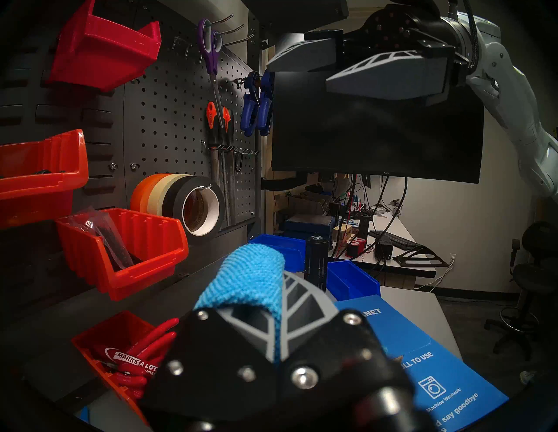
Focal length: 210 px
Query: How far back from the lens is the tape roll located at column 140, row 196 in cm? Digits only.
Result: 31
